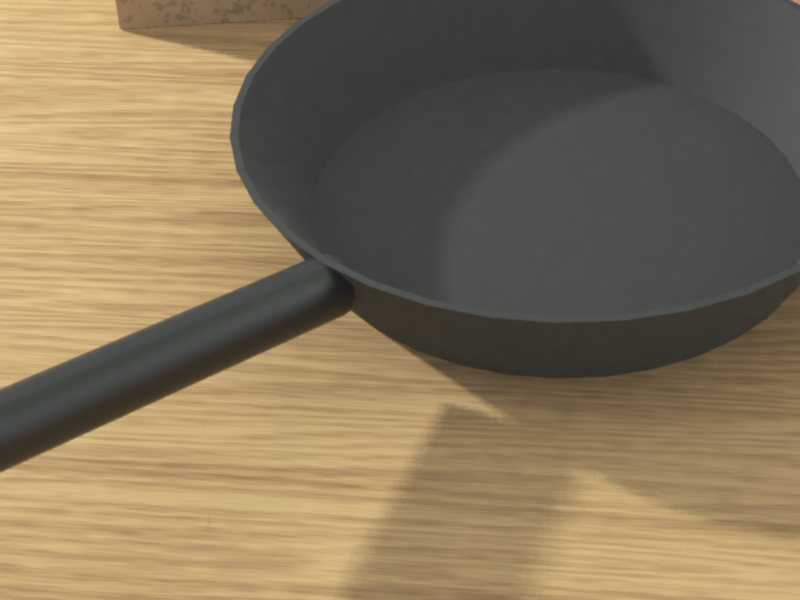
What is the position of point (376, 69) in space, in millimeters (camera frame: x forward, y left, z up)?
(725, 10, 93)

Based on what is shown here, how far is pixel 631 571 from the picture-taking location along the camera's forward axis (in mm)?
537

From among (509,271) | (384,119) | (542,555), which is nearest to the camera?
(542,555)

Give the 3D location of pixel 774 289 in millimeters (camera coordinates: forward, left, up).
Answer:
(577, -121, 3)

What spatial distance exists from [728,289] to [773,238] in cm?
3.5

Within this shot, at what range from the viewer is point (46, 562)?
54.8 centimetres

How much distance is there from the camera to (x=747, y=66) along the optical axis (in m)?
0.713

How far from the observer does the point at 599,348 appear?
1.899ft

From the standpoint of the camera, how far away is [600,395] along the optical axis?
59.7cm

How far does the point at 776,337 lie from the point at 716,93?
0.143 metres

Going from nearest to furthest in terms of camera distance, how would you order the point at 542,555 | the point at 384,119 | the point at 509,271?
the point at 542,555 < the point at 509,271 < the point at 384,119

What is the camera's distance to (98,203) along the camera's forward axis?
0.692 metres

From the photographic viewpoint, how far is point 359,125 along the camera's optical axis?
719 mm

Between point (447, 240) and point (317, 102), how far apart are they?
0.087m

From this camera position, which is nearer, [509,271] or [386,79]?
[509,271]

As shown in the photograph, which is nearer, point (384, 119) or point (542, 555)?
point (542, 555)

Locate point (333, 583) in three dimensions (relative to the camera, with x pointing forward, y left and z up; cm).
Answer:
(53.7, 2.0, -8.5)

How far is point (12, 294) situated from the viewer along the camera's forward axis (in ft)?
2.133

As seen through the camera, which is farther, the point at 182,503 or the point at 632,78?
the point at 632,78

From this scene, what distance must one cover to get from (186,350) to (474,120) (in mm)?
219

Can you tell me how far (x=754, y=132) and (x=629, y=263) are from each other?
0.099 meters

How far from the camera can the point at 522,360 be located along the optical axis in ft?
1.942

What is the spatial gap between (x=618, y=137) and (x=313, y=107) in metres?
0.121
